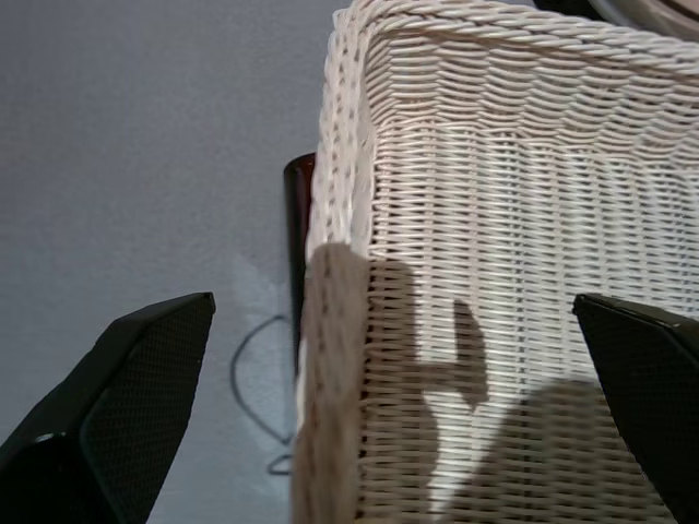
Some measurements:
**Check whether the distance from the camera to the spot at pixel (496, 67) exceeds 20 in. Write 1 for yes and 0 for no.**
0

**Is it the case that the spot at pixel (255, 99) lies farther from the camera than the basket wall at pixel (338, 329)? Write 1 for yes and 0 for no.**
1

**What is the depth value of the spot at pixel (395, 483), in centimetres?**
20.5 cm

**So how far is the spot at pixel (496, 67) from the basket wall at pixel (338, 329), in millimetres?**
152 mm

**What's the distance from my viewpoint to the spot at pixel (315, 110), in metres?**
0.659 m

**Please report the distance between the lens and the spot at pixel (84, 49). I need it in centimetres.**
70.4 cm

